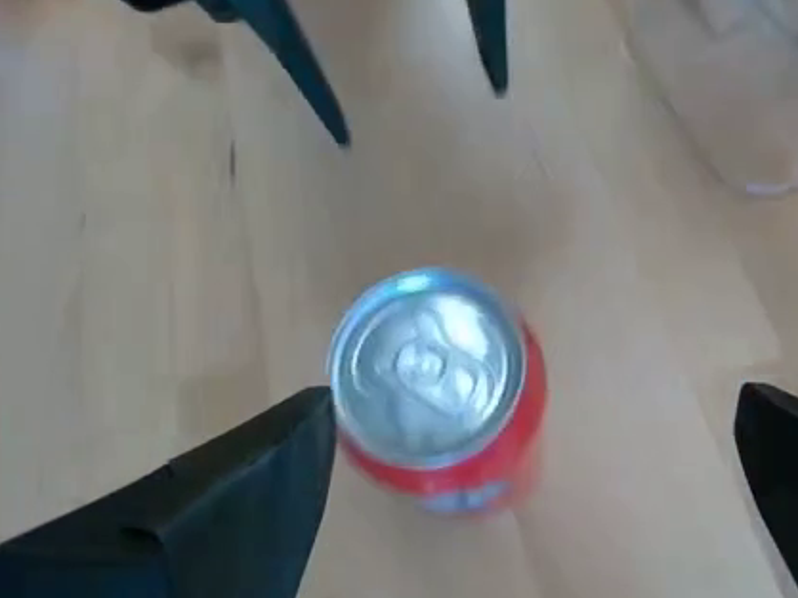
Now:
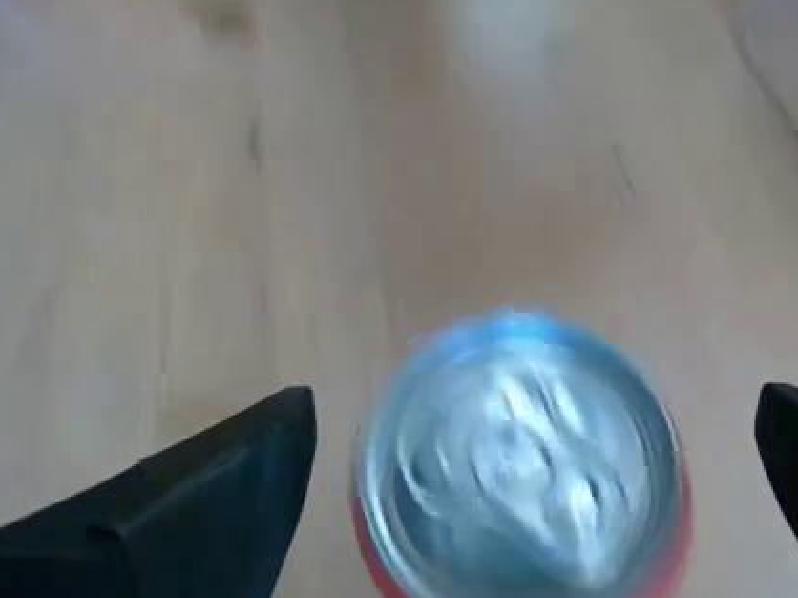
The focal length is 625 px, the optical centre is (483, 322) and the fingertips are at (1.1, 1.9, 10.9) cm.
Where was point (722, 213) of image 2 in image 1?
[619, 188]
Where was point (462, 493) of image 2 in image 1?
[390, 386]
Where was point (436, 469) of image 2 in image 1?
[373, 373]
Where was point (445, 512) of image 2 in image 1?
[380, 398]
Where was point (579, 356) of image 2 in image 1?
[463, 296]
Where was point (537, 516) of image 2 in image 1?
[437, 391]
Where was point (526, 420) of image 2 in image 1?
[428, 338]
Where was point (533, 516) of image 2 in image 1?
[435, 391]
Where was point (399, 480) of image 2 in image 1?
[351, 385]
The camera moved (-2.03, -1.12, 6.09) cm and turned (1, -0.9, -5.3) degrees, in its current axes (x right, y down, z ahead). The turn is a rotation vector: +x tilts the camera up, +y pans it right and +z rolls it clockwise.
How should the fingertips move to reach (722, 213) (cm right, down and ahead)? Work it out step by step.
Same point in image 1: (619, 188)
Lens distortion: small
With the camera's turn undone = (619, 188) rotated by (-1, 0.9, 5.3) degrees = (640, 212)
Parallax in x = 640 - 722 = -82 px
Pixels from centre = 640 - 483 = 157 px
Depth = (focal length * move right - pixels from centre * move ahead) / parallax = (625 * (-2.03) - 157 * 6.09) / (-82) = (-1268.75 - 956.13) / (-82) = -2224.88 / (-82) = 27.1 cm
Right of the camera = (x - centre x) * depth / focal length = (722 - 483) * 27.1 / 625 = 10.4 cm
Down from the camera = (y - centre y) * depth / focal length = (213 - 322) * 27.1 / 625 = -4.7 cm
From the fingertips = (right, down, depth) - fingertips = (10.4, -4.7, 27.1) - (1.1, 1.9, 10.9) = (9.3, -6.6, 16.2) cm
Would closing now pinch that exact spot? no
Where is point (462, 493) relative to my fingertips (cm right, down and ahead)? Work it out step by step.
Same point in image 1: (390, 386)
Lens distortion: small
With the camera's turn undone = (390, 386) rotated by (-1, 0.9, 5.3) degrees = (394, 388)
Parallax in y = 388 - 493 = -105 px
Pixels from centre = 388 - 322 = 66 px
Depth = (focal length * move down - pixels from centre * move ahead) / parallax = (625 * (-1.12) - 66 * 6.09) / (-105) = (-700 - 401.94) / (-105) = -1101.94 / (-105) = 10.5 cm
Right of the camera = (x - centre x) * depth / focal length = (462 - 483) * 10.5 / 625 = -0.4 cm
Down from the camera = (y - centre y) * depth / focal length = (493 - 322) * 10.5 / 625 = 2.9 cm
From the fingertips = (right, down, depth) - fingertips = (-0.4, 2.9, 10.5) - (1.1, 1.9, 10.9) = (-1.5, 1.0, -0.4) cm
Would closing now pinch that exact spot? yes
